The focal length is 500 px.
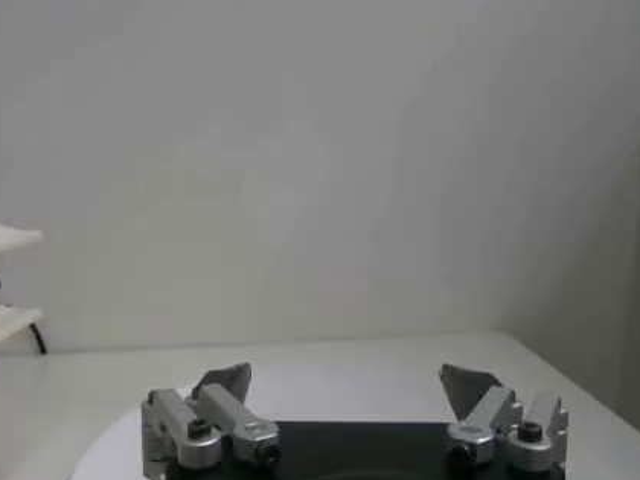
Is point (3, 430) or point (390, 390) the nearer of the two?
point (3, 430)

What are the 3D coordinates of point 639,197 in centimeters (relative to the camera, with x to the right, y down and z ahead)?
(45.0, -6.0, 69.7)

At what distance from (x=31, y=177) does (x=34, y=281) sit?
135 millimetres

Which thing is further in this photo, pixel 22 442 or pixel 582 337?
pixel 582 337

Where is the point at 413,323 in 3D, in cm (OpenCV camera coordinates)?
(13.1, 11.7, 69.4)

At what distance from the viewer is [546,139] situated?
67.1 cm

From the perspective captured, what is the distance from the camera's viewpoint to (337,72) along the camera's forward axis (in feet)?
2.086

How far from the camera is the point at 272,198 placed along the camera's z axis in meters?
0.656

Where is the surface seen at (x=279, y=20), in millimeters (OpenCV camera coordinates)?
(-50, -270, 622)

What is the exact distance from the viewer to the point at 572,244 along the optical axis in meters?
0.699

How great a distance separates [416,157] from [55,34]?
0.478 metres

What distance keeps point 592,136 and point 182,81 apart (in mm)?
546

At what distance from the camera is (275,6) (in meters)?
0.620

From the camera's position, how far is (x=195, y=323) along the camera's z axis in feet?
2.206

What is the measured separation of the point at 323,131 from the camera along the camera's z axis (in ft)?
2.122

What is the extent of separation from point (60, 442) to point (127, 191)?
32.1 cm

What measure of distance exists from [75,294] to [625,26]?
806mm

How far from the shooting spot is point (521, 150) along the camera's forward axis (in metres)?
0.670

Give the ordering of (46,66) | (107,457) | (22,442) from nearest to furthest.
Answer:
(107,457) → (22,442) → (46,66)

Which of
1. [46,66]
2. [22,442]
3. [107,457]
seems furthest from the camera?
[46,66]

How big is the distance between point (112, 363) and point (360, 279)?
33.8 cm

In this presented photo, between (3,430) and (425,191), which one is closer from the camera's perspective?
(3,430)

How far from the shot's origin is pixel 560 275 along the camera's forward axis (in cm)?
70.5
